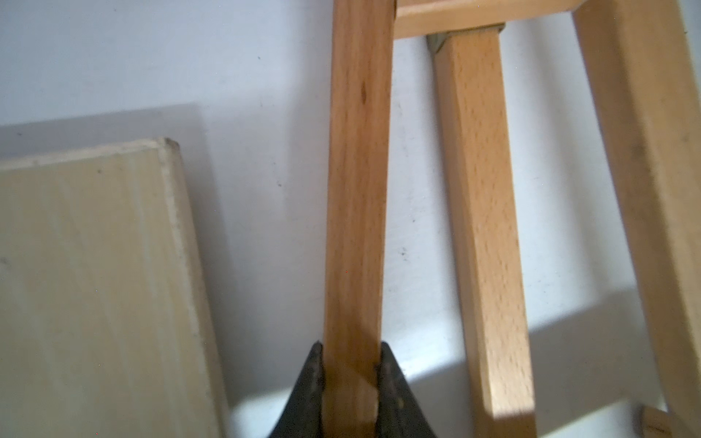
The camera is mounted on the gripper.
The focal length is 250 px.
Before approaching the collapsed wooden easel at (629, 32), the arm must first move 99mm to the right and 102mm up.
To be level with the collapsed wooden easel at (629, 32), the gripper must still advance 42mm.
